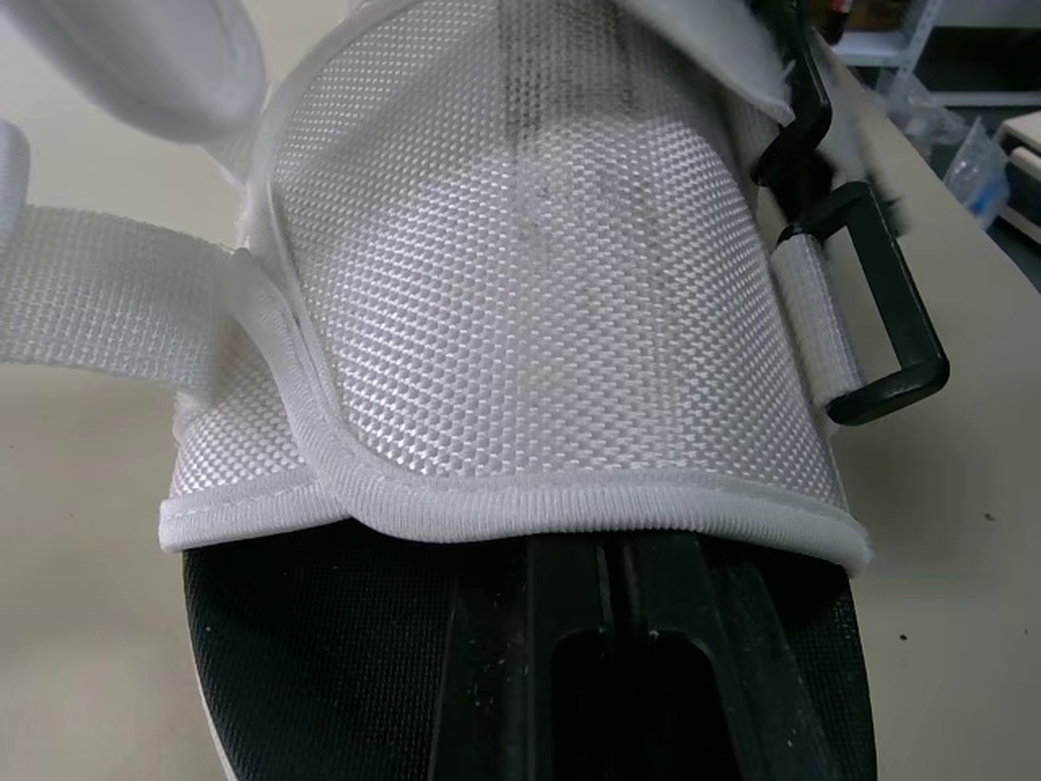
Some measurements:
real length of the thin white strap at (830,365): 0.03 m
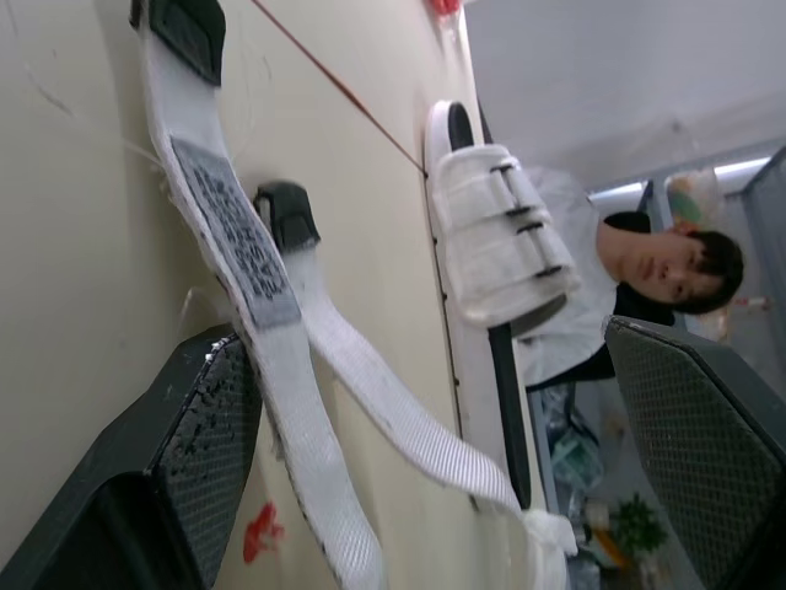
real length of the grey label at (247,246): 0.04 m
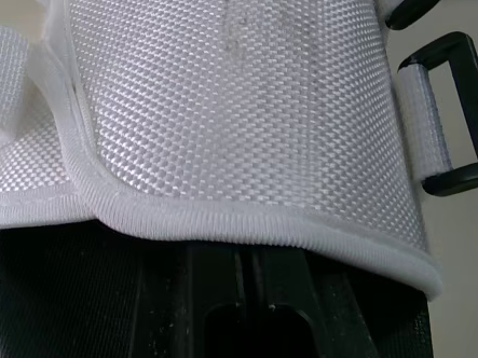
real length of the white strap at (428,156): 0.03 m
